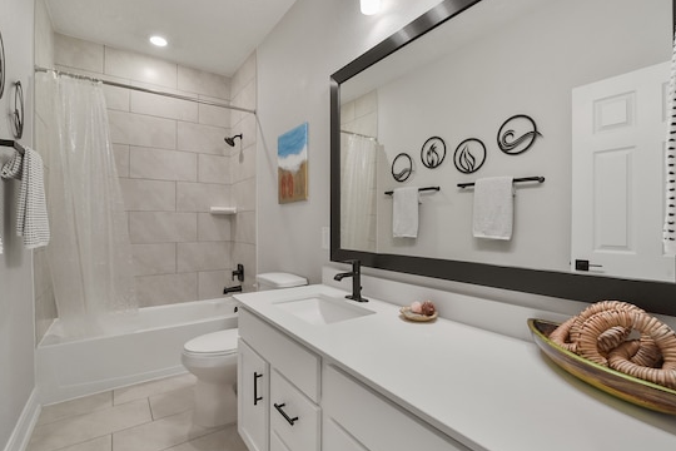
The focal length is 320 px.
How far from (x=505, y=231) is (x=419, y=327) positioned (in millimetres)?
421

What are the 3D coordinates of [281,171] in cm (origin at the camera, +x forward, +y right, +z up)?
(231, -42, 40)

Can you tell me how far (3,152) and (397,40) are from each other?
1853 mm

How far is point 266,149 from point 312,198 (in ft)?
2.72

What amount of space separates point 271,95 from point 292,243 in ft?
3.94

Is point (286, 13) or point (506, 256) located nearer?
point (506, 256)

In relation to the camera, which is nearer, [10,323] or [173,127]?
[10,323]

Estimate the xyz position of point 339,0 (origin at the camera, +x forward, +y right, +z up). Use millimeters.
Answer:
(1760, 6, 1258)

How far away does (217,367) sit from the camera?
1.70 metres

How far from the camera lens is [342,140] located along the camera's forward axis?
1.71 metres

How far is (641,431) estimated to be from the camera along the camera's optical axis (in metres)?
0.55

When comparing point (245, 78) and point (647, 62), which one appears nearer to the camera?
point (647, 62)

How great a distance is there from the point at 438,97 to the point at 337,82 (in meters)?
0.70

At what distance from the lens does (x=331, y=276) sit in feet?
5.87

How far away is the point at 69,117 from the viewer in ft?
6.84

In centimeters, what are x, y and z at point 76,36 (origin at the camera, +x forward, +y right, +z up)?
(249, -215, 155)

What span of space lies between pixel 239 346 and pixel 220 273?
188 centimetres

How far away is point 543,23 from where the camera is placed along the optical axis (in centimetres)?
95

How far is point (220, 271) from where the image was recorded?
126 inches

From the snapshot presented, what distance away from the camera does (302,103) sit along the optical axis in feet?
6.86

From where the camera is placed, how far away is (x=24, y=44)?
1696 millimetres

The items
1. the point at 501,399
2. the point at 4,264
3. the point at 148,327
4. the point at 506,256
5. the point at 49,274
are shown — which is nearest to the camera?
the point at 501,399

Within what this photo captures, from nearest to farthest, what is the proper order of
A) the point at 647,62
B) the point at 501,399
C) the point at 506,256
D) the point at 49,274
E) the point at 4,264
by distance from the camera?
1. the point at 501,399
2. the point at 647,62
3. the point at 506,256
4. the point at 4,264
5. the point at 49,274
